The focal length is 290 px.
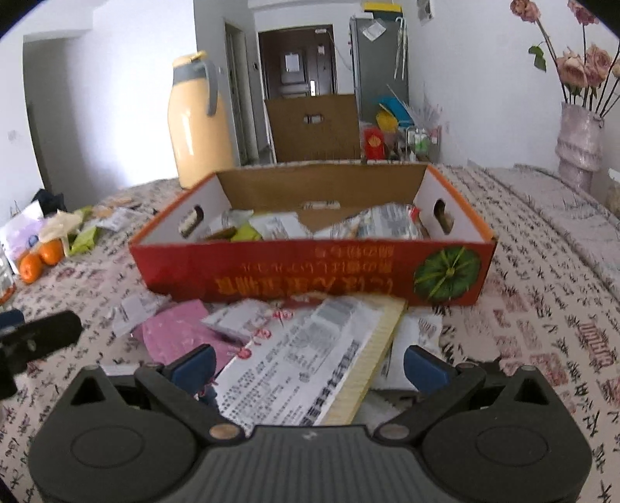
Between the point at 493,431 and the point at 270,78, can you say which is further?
the point at 270,78

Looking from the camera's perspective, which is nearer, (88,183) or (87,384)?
(87,384)

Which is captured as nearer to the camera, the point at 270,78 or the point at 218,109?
the point at 218,109

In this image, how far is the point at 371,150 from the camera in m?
1.753

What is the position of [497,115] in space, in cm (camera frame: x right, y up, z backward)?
(82.1, 72.4, -92.3)

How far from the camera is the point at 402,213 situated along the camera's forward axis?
0.282 m

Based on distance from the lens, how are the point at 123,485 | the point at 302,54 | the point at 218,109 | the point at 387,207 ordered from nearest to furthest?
the point at 123,485 < the point at 387,207 < the point at 218,109 < the point at 302,54

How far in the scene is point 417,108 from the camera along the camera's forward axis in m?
2.135

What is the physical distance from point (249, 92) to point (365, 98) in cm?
164.1

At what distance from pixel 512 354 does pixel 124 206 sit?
2.322 ft

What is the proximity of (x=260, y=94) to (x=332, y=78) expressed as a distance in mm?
1208

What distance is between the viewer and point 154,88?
2.065 meters

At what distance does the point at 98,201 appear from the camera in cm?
286.4

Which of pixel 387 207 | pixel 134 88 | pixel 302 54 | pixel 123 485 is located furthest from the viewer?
pixel 302 54

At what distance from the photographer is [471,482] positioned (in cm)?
3.6

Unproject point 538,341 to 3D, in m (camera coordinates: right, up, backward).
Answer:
(0.197, -0.054, -0.189)

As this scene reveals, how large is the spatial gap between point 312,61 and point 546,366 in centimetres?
493.2

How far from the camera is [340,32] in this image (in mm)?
3223

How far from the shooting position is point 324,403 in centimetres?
12.7

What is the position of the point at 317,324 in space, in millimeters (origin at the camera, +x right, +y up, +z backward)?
(3, -27, -170)

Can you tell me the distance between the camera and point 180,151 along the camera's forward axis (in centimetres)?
53.6

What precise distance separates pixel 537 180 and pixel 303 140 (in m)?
0.896

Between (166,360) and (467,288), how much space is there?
24.4 cm
